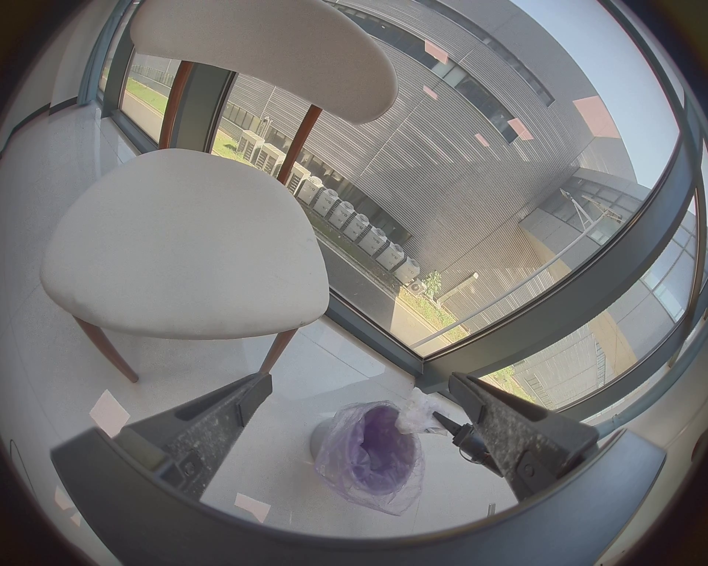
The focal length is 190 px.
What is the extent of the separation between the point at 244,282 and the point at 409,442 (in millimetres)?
551

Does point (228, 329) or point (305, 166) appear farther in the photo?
point (305, 166)

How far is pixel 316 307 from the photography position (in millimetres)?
251

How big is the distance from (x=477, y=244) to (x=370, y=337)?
0.550m

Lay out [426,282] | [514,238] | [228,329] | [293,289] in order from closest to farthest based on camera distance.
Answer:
[228,329], [293,289], [514,238], [426,282]

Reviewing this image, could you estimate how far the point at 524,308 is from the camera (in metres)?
0.594

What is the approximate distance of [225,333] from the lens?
169 mm

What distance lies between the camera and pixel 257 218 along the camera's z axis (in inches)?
10.44

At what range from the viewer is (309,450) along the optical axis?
451 mm

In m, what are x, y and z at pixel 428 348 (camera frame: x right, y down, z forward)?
(0.366, 0.319, 0.875)

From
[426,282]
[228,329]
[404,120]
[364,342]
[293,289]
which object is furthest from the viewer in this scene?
[364,342]

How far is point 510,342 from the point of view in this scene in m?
0.573

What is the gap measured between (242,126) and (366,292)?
0.829 meters

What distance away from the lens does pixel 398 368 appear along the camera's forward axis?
859 millimetres

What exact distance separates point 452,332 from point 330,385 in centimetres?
56.5

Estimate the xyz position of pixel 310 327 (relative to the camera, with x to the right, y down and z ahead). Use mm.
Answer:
(-166, 172, 720)

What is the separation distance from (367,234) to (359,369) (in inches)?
20.69

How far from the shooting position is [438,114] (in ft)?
1.271

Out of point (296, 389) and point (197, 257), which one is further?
point (296, 389)

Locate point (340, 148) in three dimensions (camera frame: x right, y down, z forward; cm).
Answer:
(-4.2, -41.8, 52.1)

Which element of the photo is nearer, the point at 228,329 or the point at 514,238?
the point at 228,329

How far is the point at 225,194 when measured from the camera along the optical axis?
25.0cm

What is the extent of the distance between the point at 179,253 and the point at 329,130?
564 mm
